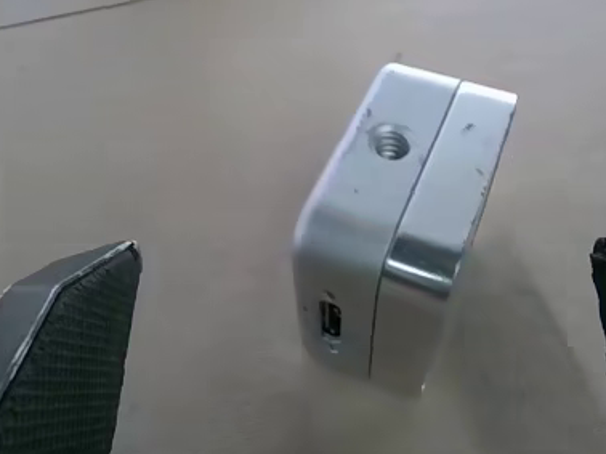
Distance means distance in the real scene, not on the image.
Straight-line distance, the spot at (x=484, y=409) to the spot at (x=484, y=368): 0.7 centimeters.
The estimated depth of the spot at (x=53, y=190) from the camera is 14.0 centimeters.
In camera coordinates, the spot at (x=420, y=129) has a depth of 10.2 centimeters.
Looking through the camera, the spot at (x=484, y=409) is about 10.8 centimeters away.
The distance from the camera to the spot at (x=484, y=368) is 11.2 centimeters.
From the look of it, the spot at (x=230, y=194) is 13.5 centimeters from the camera.
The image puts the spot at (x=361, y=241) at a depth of 9.1 centimeters.
